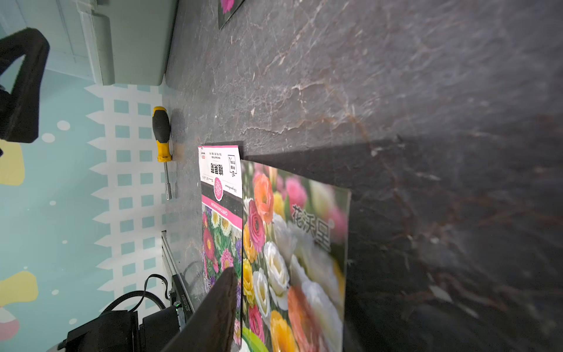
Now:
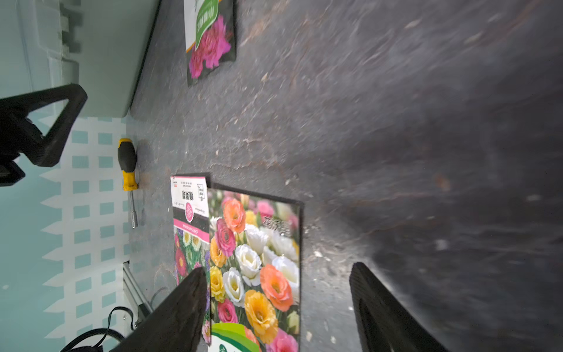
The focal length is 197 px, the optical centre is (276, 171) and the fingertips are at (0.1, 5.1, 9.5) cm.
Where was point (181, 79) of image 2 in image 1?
[211, 23]
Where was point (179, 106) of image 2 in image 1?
[208, 59]
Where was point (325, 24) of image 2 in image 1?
out of view
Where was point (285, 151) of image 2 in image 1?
[375, 95]
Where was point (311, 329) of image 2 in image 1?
out of view
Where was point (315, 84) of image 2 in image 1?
out of view
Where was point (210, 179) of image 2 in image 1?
[243, 149]
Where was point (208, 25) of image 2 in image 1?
out of view
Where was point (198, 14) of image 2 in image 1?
out of view
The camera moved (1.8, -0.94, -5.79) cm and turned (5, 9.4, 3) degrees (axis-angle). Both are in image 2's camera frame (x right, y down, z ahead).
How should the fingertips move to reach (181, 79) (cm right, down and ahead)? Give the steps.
Same point in image 1: (211, 23)
Lens distortion: small
With the camera's turn undone = (211, 23) rotated by (-5, -9.4, -3) degrees = (170, 43)
Disparity in y = 43 - 79 = -36 px
Pixels from centre = 43 - 171 = -128 px
Depth = (focal length × move down - pixels from centre × move ahead) / disparity = (197 × (-0.94) - (-128) × (-5.79)) / (-36) = (-185.18 - 741.12) / (-36) = -926.3 / (-36) = 25.7 cm
Right of the camera ≈ -12.4 cm
Down from the camera ≈ -11.1 cm
From the fingertips = (right, down, depth) - fingertips = (-12.4, -11.1, 25.7) - (0.1, 5.1, 9.5) = (-12.5, -16.2, 16.2) cm
Would the fingertips close on that exact spot? no
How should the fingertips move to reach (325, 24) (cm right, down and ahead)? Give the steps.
Same point in image 1: out of view, so can't triangulate
Depth by eye ≈ 12.0 cm
Right of the camera ≈ 3.0 cm
Down from the camera ≈ -8.3 cm
From the fingertips = (right, down, depth) - fingertips = (3.0, -8.3, 12.0) - (0.1, 5.1, 9.5) = (2.9, -13.4, 2.5) cm
Would the fingertips close on that exact spot? no
